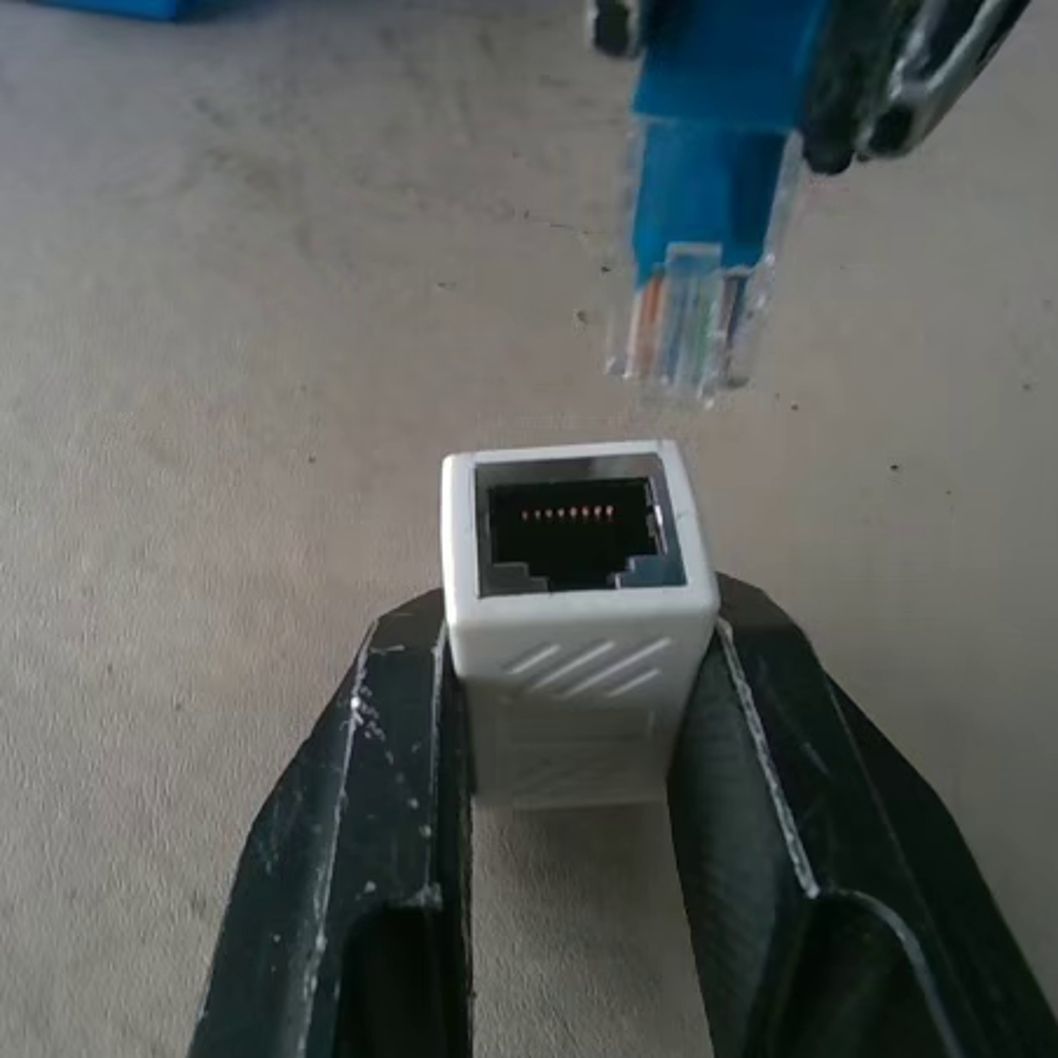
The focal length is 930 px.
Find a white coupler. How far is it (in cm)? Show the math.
Location: (572, 628)
Edges: (448, 634), (715, 616)
Size in the image = √((715 - 448)² + (634 - 616)²) = 268 px
True size ≈ 2.0 cm
Distance = focal length · true size / size in the image = 930 · 2.0 / 268 = 6.9 cm
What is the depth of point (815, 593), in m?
0.114
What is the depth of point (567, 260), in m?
0.147
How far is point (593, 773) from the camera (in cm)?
8.5
